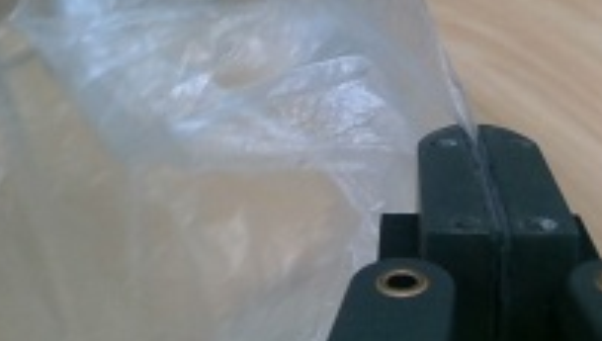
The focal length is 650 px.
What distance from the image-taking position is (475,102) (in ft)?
1.226

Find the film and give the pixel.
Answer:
(220,81)

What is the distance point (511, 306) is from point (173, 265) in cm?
25.3

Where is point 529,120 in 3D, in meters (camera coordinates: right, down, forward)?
(0.130, -0.029, 0.352)

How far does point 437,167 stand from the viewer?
95mm

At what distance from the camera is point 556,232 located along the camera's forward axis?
0.074 m

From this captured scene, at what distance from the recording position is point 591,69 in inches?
14.51

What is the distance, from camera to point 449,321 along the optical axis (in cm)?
6.4

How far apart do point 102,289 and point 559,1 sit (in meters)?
0.333

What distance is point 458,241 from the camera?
0.252ft

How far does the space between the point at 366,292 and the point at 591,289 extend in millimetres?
25

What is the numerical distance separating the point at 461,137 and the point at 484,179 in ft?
0.078

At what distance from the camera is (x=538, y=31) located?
0.404 meters

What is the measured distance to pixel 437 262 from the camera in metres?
0.078

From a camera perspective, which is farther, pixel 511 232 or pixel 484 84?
pixel 484 84

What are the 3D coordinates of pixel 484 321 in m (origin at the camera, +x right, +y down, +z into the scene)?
(0.023, 0.019, 0.078)
